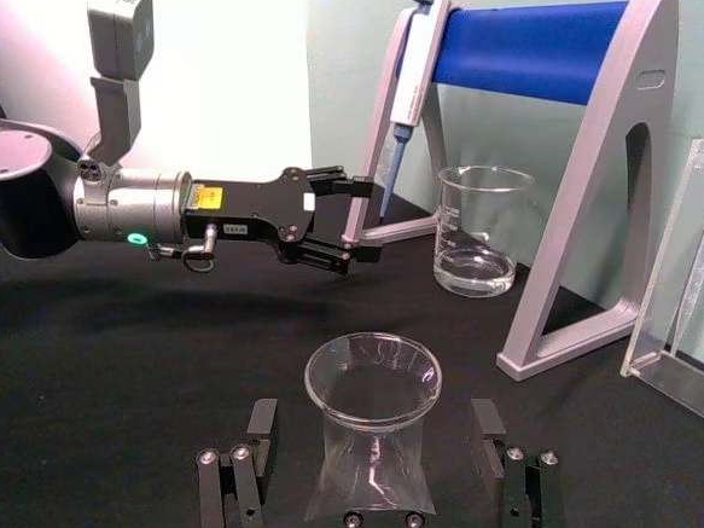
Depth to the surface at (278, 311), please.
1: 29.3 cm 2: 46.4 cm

2

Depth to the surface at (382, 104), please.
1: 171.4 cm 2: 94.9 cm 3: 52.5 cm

3

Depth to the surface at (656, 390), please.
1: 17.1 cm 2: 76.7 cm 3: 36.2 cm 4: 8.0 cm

3

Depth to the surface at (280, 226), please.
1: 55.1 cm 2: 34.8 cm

2

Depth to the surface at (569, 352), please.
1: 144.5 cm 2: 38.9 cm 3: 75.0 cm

2

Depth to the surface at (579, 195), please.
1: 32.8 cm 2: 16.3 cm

1

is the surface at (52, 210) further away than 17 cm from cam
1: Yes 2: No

1

